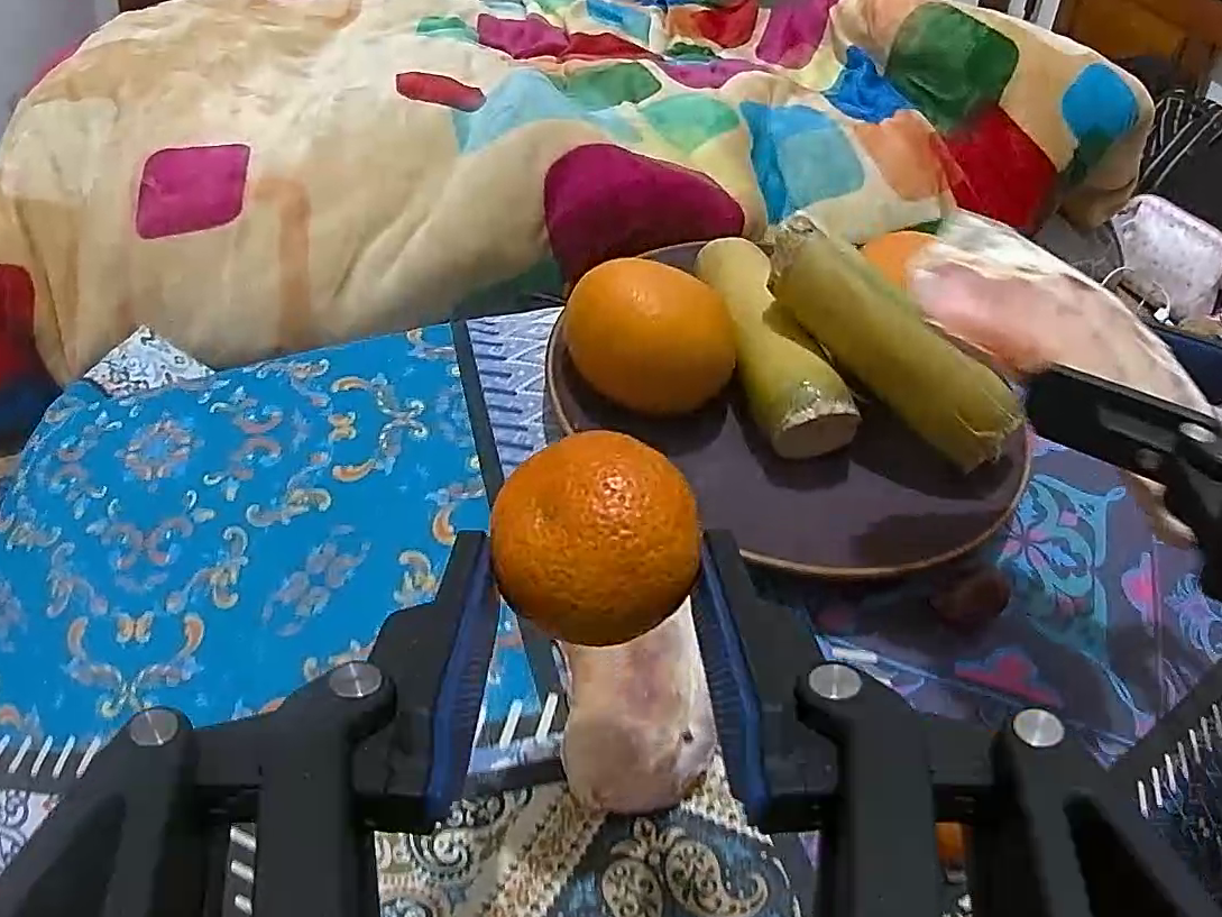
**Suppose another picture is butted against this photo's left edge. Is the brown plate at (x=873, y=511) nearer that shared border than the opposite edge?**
no

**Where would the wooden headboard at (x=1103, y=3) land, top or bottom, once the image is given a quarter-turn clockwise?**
bottom

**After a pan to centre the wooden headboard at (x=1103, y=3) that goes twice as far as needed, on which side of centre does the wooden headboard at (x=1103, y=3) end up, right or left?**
left

